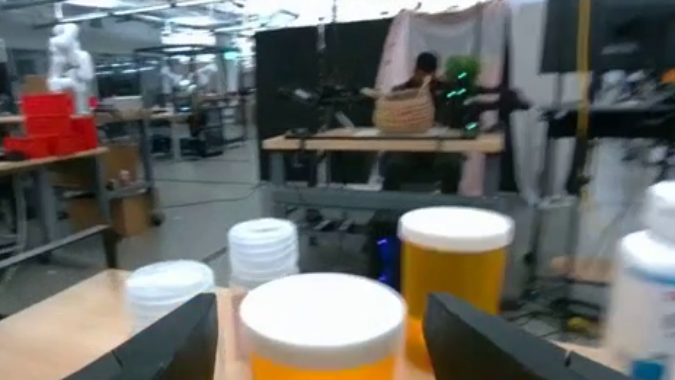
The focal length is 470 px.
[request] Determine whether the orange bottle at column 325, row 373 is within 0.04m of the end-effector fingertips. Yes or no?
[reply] yes
